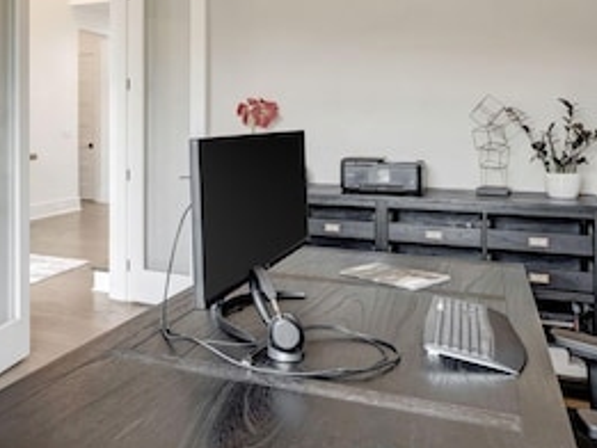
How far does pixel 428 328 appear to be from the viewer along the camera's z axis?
5.28 feet

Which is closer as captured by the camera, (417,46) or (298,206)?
(298,206)

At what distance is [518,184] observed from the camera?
3.88 meters

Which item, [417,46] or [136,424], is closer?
[136,424]

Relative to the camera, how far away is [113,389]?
3.96 ft

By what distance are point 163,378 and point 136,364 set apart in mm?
91

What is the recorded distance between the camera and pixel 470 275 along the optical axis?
7.51 ft

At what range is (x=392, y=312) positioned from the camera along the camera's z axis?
1.81 meters

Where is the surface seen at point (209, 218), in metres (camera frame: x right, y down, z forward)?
(-0.18, -0.01, 1.27)

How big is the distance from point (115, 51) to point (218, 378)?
11.3 ft

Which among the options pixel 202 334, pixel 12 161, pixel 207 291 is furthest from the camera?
pixel 12 161

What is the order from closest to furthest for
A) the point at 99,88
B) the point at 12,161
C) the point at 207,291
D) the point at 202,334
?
the point at 207,291
the point at 202,334
the point at 12,161
the point at 99,88

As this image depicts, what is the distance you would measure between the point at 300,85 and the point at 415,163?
0.91 m

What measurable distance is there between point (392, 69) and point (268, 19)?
0.85 metres

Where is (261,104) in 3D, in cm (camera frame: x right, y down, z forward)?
(-24, -77, 408)

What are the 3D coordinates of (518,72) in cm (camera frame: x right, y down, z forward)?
(118, -86, 379)

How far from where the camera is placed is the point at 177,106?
4.34m

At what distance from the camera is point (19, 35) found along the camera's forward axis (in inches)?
118

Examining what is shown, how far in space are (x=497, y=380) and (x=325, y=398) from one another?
13.9 inches

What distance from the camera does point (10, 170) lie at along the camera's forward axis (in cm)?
310

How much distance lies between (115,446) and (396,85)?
3.29m

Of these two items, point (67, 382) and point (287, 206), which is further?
point (287, 206)

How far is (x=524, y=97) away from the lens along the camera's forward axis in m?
3.80
